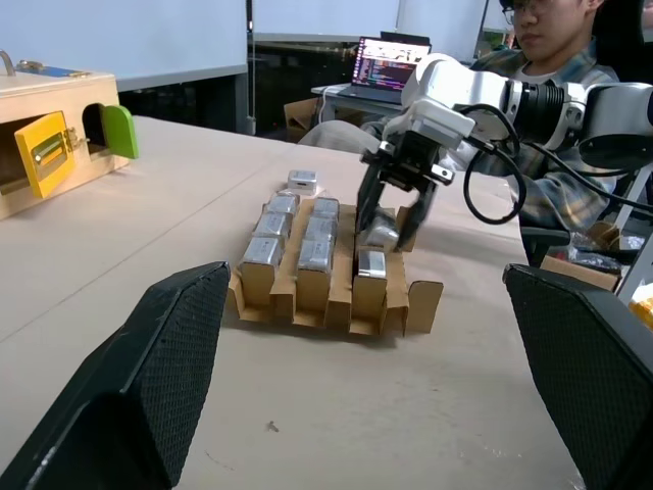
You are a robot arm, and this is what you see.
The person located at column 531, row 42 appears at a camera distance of 88 cm.
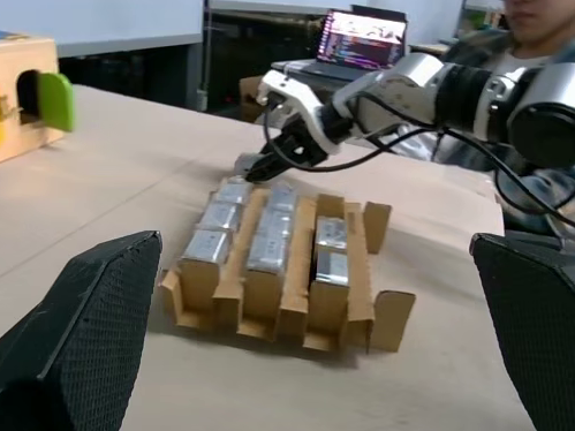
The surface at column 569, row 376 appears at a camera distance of 7 cm.
